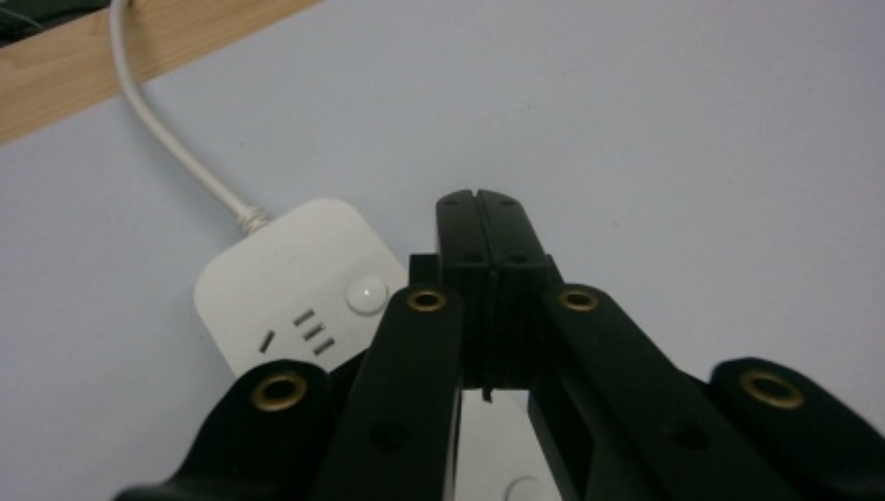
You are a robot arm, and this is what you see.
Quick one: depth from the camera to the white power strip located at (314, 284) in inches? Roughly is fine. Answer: 6 inches
